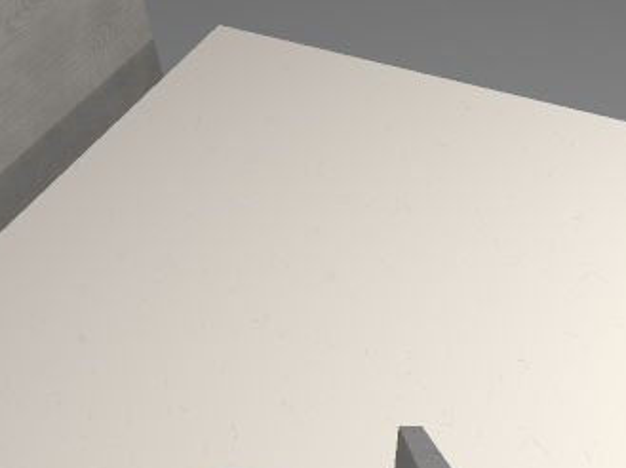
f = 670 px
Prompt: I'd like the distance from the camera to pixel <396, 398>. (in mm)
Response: roughly 520 mm

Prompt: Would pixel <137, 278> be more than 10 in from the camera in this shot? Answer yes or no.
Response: yes

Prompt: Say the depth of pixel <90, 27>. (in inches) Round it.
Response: roughly 33 in

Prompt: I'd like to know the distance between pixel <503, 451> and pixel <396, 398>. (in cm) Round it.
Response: roughly 7 cm

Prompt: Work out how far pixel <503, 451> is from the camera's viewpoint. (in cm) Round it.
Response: roughly 50 cm

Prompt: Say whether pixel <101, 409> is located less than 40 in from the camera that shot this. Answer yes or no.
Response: yes

